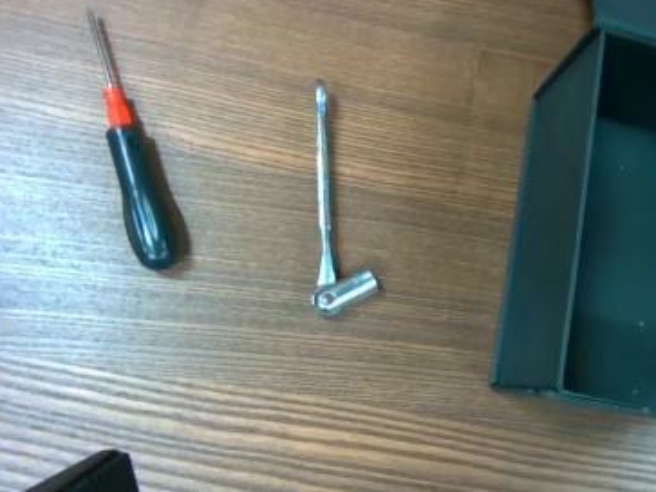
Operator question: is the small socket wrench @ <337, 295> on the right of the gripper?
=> No
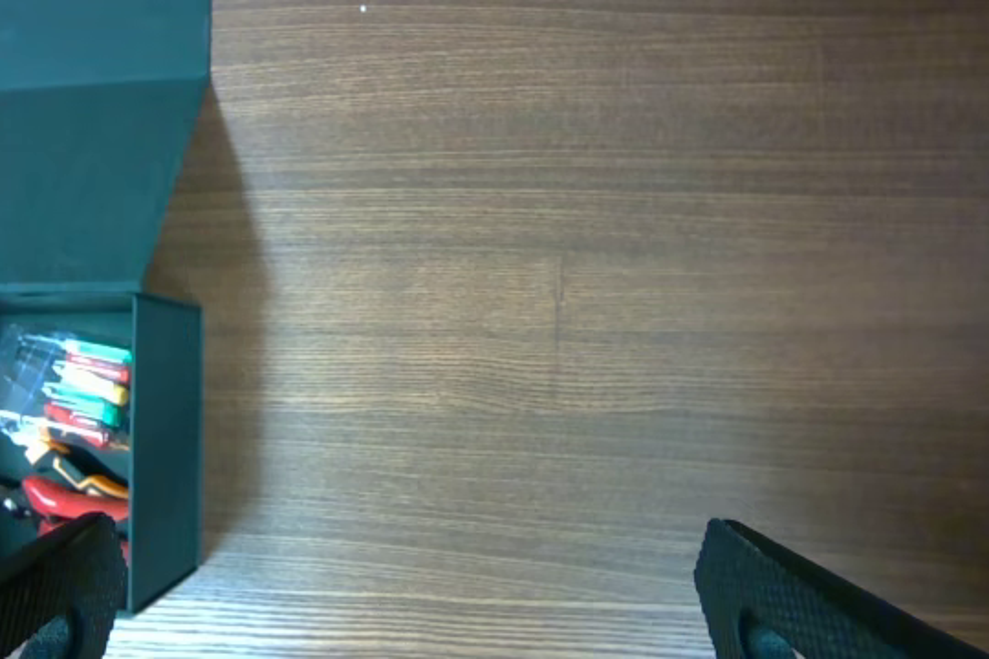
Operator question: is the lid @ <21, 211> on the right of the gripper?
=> No
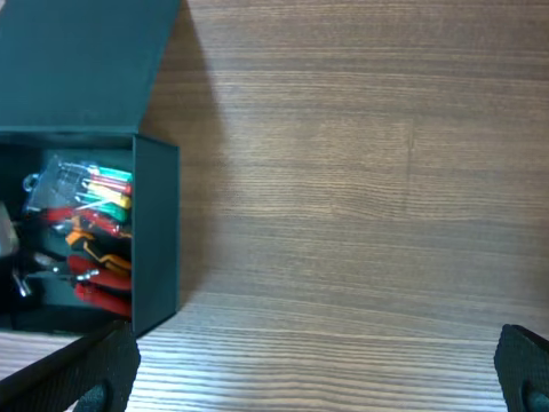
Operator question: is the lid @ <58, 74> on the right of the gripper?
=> No
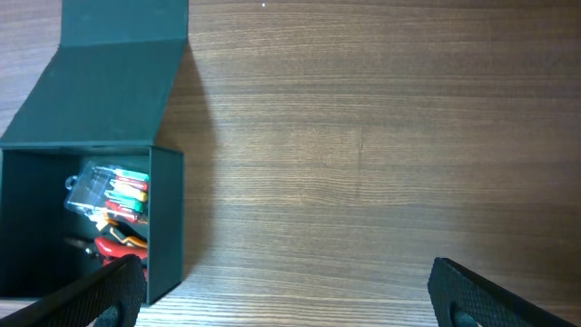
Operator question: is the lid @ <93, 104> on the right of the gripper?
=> No
